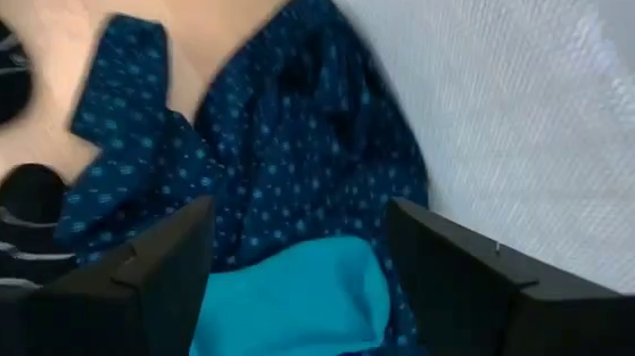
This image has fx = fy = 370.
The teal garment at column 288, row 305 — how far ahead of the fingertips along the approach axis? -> Roughly 88 millimeters.
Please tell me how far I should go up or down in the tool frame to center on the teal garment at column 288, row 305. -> Down 118 millimeters.
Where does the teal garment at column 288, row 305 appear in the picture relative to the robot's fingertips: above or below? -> Below.
